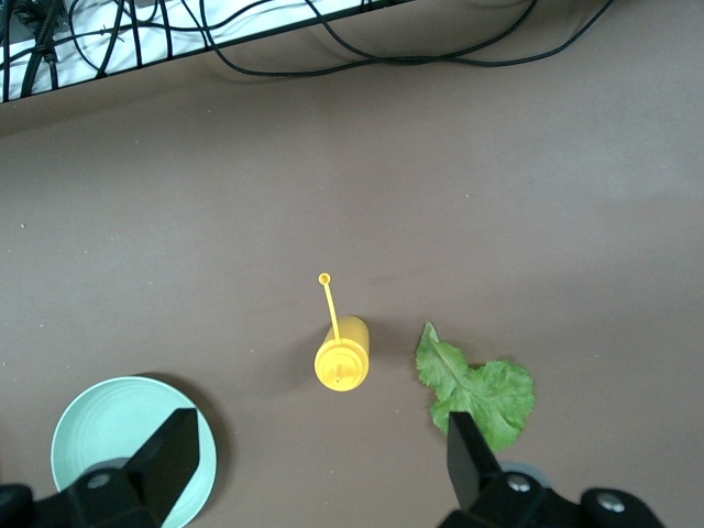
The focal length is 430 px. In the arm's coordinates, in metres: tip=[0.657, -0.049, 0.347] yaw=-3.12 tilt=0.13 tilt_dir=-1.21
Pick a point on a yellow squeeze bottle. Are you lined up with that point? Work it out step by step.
Yellow squeeze bottle: pixel (343, 352)
Going straight down, the gripper lands at: (354, 328)
Error right in the picture ≈ -0.007 m
Error up in the picture ≈ -0.012 m
Picture right, in the arm's axes = (cos(yaw), sin(yaw)) = (cos(-3.12), sin(-3.12)) = (-1.000, -0.022)
Picture up, in the arm's axes = (-sin(yaw), cos(yaw)) = (0.022, -1.000)
Move = error right × picture right + error up × picture up = -0.007 × (-1.000, -0.022) + (-0.012) × (0.022, -1.000) = (0.007, 0.012) m
Goal = tip + move = (0.657, -0.049) + (0.007, 0.012) = (0.664, -0.037) m
Distance to move = √(0.007² + 0.012²) = 0.014 m
Lined up (within 0.02 m)? 0.014 < 0.02, so yes
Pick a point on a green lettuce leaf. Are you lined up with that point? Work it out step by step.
Green lettuce leaf: pixel (495, 391)
Going straight down, the gripper lands at: (354, 328)
Error right in the picture ≈ 0.160 m
Error up in the picture ≈ -0.085 m
Picture right, in the arm's axes = (cos(yaw), sin(yaw)) = (cos(-3.12), sin(-3.12)) = (-1.000, -0.022)
Picture up, in the arm's axes = (-sin(yaw), cos(yaw)) = (0.022, -1.000)
Move = error right × picture right + error up × picture up = 0.160 × (-1.000, -0.022) + (-0.085) × (0.022, -1.000) = (-0.162, 0.081) m
Goal = tip + move = (0.657, -0.049) + (-0.162, 0.081) = (0.495, 0.032) m
Distance to move = √((-0.162)² + 0.081²) = 0.181 m
Lined up (within 0.02 m)? 0.181 ≥ 0.02, so no
